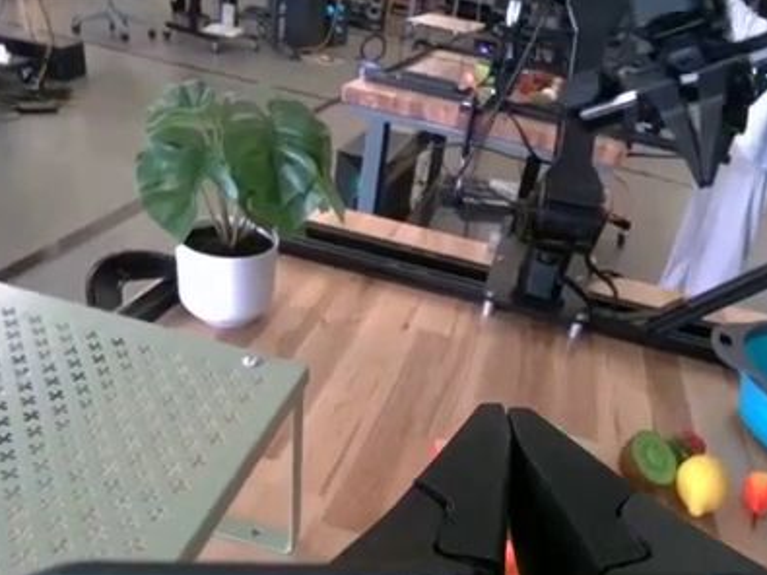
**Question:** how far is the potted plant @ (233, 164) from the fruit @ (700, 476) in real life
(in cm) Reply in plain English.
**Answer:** Best guess: 46 centimeters.

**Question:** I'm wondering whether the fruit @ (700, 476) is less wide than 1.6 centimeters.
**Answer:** Nope.

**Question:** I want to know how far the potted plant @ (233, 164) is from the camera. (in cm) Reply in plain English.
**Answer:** 50 centimeters, roughly.

